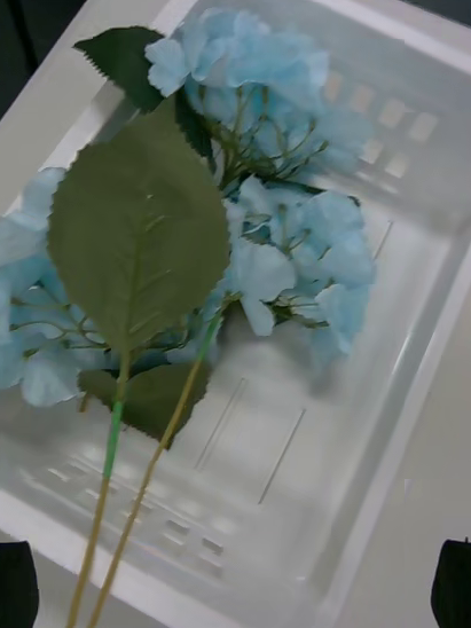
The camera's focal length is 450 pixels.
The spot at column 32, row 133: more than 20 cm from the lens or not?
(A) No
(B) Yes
B
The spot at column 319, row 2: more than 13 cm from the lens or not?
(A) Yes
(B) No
A
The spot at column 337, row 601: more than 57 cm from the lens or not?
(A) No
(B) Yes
A
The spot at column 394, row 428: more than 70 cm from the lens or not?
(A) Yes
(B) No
B
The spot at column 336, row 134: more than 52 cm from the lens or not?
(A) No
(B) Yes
A
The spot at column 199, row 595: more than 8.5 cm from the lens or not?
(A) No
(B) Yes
B
